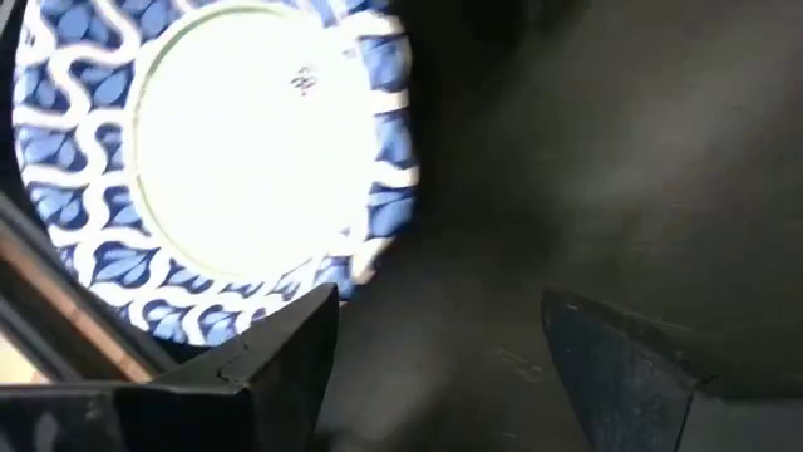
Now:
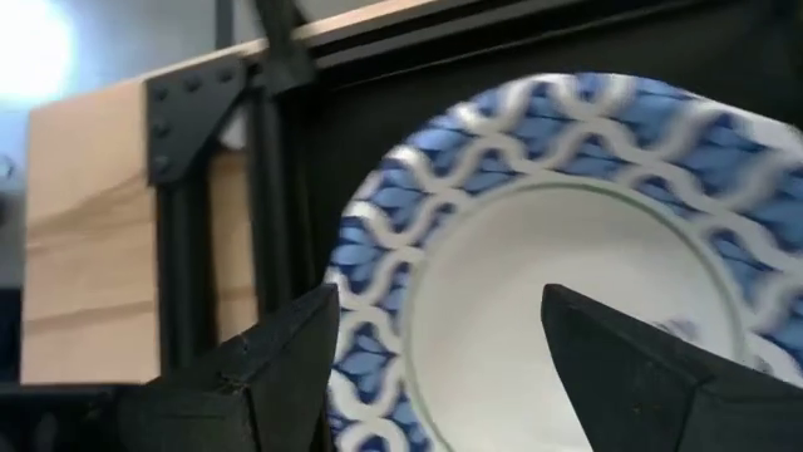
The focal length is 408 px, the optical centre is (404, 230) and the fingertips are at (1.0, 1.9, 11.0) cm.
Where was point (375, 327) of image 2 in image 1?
[120, 241]
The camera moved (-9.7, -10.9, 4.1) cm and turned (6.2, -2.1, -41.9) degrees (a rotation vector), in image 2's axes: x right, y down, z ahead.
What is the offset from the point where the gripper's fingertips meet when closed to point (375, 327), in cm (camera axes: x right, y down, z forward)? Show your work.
Same point in image 1: (120, 241)
Lens distortion: small
With the camera's turn undone = (120, 241) rotated by (-6.2, 2.1, 41.9) degrees = (192, 100)
Parallax in y = 100 - 327 = -227 px
Pixels from centre = 100 - 230 = -130 px
Depth = (focal length × move down - pixels from centre × move ahead) / parallax = (408 × (-10.9) - (-130) × 4.1) / (-227) = (-4447.2 - (-533)) / (-227) = -3914.2 / (-227) = 17.2 cm
Right of the camera = (x - centre x) × depth / focal length = (375 - 404) × 17.2 / 408 = -1.2 cm
Down from the camera = (y - centre y) × depth / focal length = (327 - 230) × 17.2 / 408 = 4.1 cm
From the fingertips = (right, down, depth) - fingertips = (-1.2, 4.1, 17.2) - (1.0, 1.9, 11.0) = (-2.2, 2.2, 6.2) cm
Is that point where the fingertips would close? no
